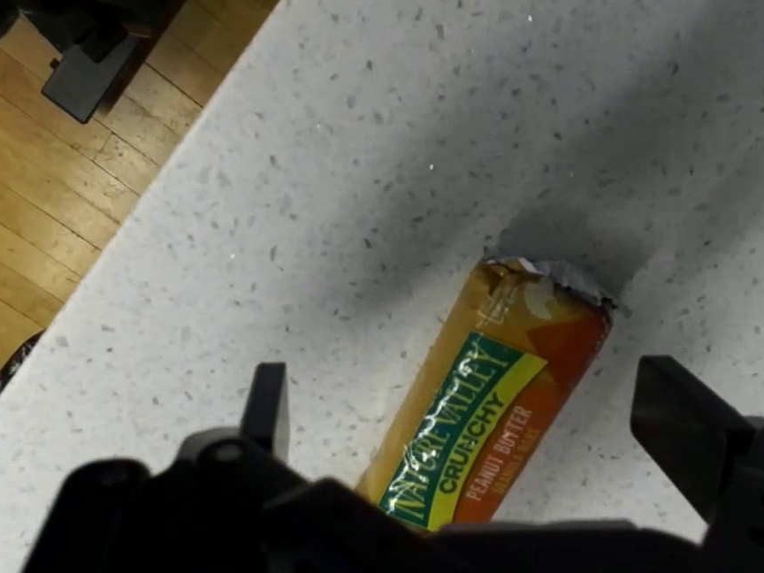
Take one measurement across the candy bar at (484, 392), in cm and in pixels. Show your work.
True span ≈ 4.1 cm
Endpoints: (426, 359), (547, 428)
Span in pixels = √((547 - 426)² + (428 - 359)²) = 139 px
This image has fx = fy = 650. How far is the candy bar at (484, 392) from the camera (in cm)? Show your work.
Distance = focal length · true span / span in pixels = 650 · 4.1 / 139 = 19.2 cm
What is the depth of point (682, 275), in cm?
20.7
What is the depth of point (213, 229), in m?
0.193
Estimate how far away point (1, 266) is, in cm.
105.9
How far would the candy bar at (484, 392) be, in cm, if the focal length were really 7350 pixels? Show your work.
Distance = focal length · true span / span in pixels = 7350 · 4.1 / 139 = 216.8 cm
